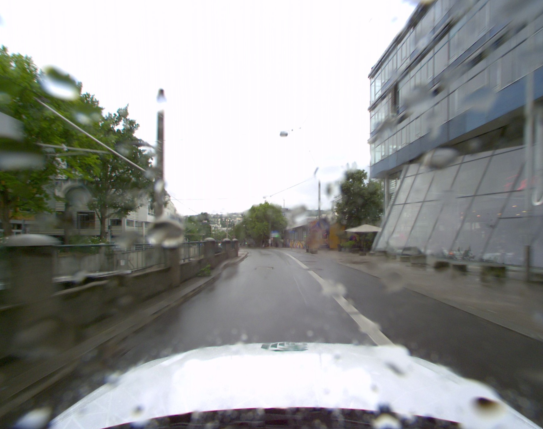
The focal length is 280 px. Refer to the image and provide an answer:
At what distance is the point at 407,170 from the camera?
22.8m

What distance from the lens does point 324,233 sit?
38.8 m

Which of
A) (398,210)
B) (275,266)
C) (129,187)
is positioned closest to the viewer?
(275,266)

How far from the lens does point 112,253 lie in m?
5.39

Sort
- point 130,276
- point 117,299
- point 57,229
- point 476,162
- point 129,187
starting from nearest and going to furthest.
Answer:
1. point 117,299
2. point 130,276
3. point 476,162
4. point 129,187
5. point 57,229

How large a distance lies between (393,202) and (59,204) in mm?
52557

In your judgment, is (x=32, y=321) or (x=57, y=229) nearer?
(x=32, y=321)

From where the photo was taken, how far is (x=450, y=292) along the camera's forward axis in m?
6.86

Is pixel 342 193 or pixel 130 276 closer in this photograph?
pixel 130 276

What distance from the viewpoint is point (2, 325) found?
3.13m

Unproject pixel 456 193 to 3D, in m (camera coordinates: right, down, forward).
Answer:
(11.57, -1.26, 17.38)

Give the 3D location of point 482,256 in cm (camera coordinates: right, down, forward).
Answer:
(1083, 217, 1398)

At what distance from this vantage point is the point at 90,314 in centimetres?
453

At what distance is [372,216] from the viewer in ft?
120

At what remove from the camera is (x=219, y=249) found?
50.8ft

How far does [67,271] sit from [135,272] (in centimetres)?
197

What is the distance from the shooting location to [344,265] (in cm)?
1455

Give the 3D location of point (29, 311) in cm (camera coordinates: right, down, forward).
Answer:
(-291, 116, 342)

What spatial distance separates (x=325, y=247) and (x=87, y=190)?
29894 mm

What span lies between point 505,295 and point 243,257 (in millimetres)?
16985

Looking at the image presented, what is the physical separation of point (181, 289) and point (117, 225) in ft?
190

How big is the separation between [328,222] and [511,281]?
1186 inches

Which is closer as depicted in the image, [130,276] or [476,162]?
[130,276]
